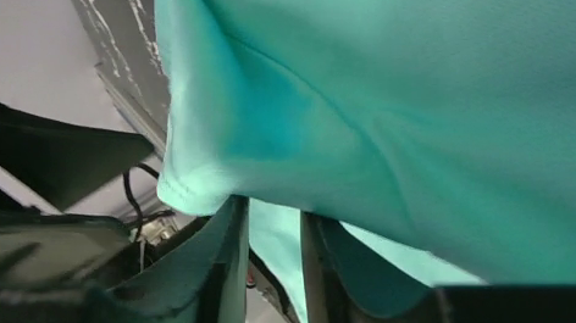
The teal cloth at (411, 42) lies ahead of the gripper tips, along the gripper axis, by 0.017 m.
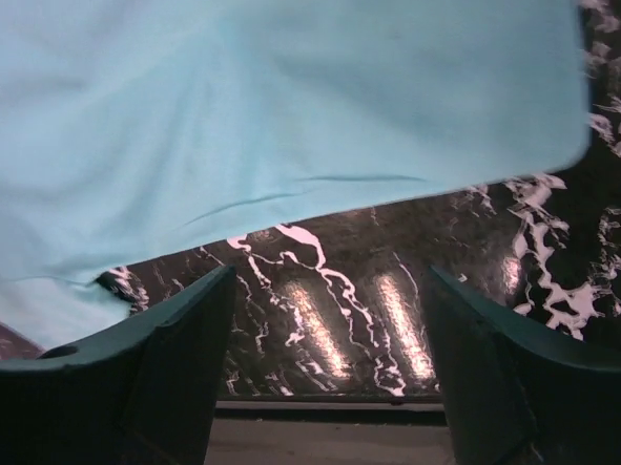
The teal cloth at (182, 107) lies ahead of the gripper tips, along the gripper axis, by 0.111 m.
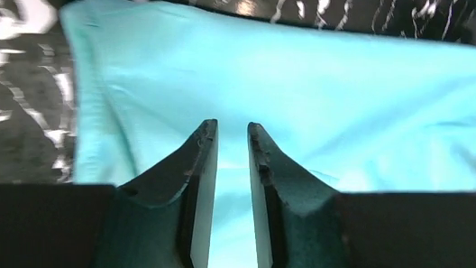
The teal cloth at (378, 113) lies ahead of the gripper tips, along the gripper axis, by 0.112 m.
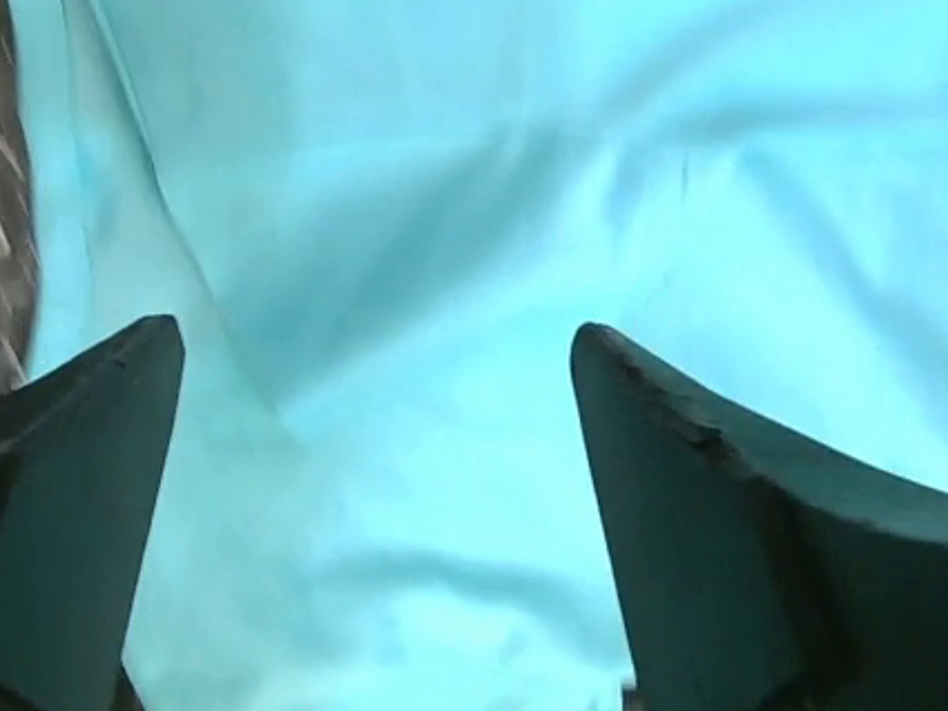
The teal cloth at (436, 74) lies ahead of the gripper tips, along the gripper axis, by 0.130 m.
